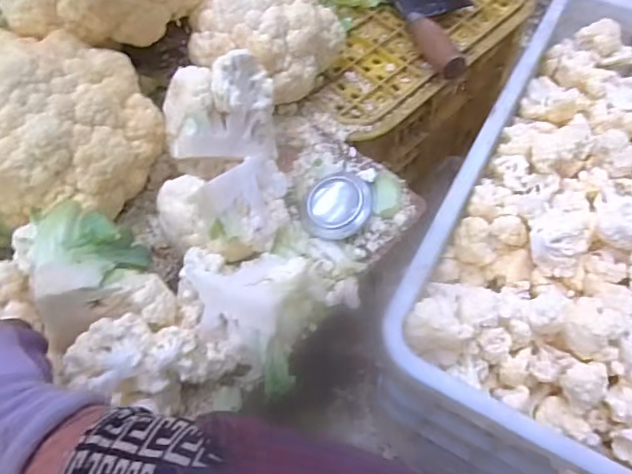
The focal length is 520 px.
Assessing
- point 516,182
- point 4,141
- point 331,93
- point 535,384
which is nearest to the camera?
point 4,141

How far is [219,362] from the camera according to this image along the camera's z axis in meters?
0.379

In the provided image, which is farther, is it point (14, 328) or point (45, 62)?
point (45, 62)

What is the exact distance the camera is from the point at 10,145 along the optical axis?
0.386 metres

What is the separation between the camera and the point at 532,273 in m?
0.478

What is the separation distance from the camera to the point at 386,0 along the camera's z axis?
0.612 meters

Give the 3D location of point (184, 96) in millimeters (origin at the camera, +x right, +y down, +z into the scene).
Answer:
(-104, -113, 415)

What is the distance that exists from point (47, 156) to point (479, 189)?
373 mm

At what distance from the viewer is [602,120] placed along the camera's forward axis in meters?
0.531

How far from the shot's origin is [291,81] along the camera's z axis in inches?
19.46

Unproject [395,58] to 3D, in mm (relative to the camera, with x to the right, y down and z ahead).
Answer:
(90, -202, 577)

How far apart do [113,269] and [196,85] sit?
0.519 feet

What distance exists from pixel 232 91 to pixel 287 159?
0.373 ft

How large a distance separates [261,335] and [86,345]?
0.117m

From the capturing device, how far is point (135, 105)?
0.447 m

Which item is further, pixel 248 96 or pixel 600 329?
pixel 248 96

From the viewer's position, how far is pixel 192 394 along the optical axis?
39.8 cm

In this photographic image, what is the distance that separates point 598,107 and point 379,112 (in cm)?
23.4

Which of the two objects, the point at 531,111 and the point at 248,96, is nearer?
the point at 248,96

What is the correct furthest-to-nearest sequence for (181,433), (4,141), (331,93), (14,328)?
(331,93)
(4,141)
(14,328)
(181,433)

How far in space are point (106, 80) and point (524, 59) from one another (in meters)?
0.423

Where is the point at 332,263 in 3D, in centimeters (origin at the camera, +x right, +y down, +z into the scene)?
(1.5, 2.2, 44.4)

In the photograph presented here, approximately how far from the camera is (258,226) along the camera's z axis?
1.345ft
